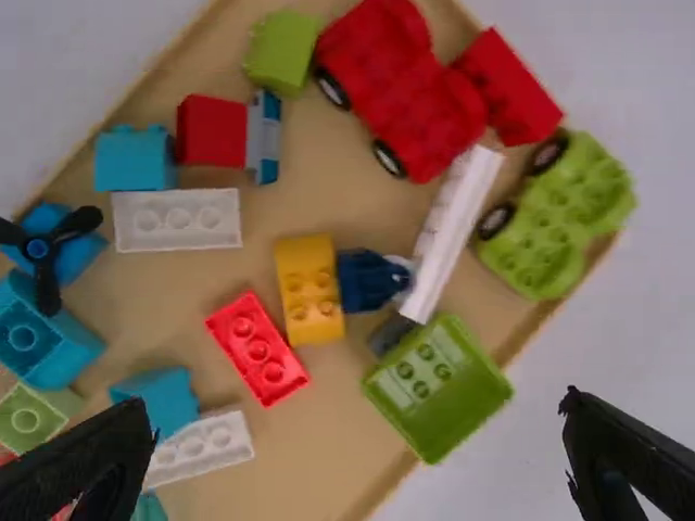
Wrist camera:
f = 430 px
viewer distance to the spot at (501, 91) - 225mm
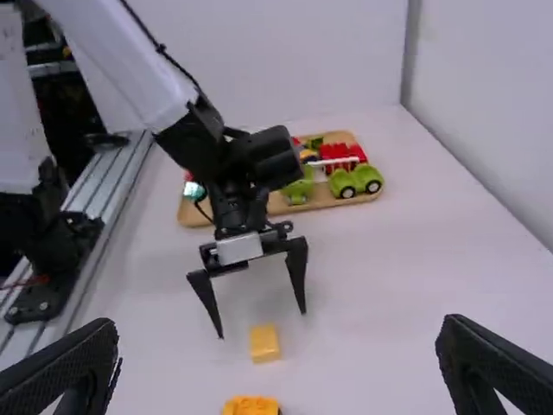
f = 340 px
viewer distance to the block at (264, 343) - 396mm
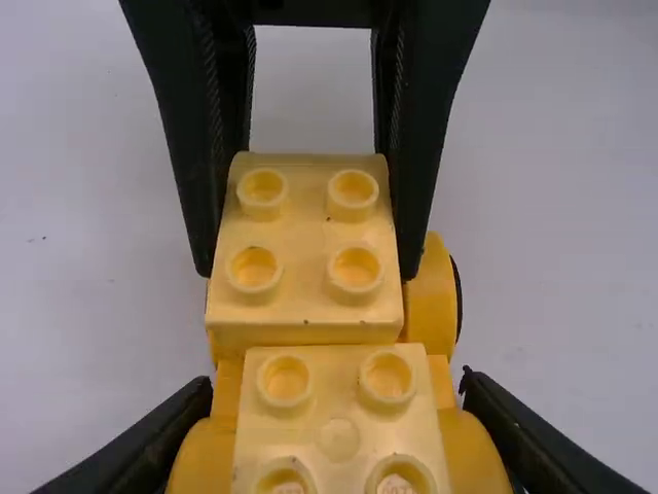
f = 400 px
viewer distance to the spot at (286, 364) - 67mm
